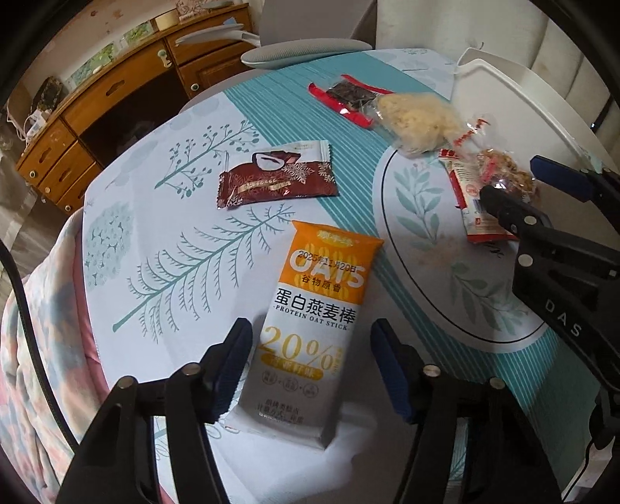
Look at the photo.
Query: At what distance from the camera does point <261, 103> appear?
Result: Estimated at 0.209 m.
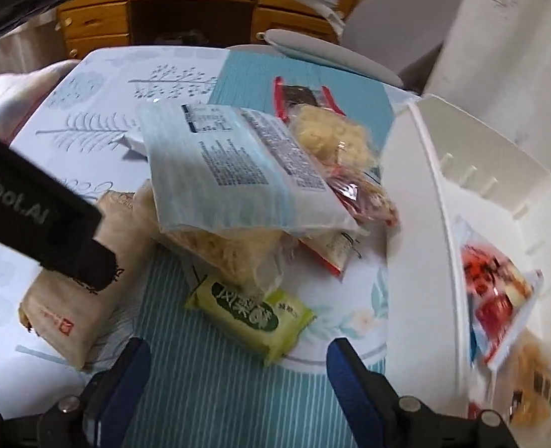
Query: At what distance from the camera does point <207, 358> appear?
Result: Estimated at 0.168 m.
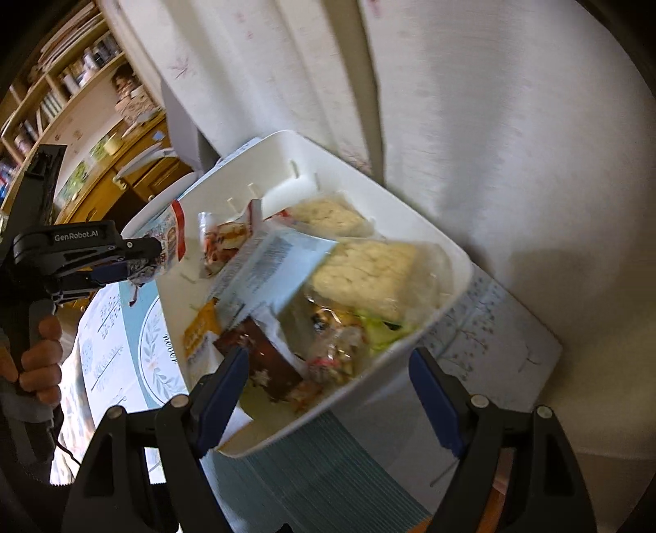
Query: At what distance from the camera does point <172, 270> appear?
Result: Estimated at 0.276 m.
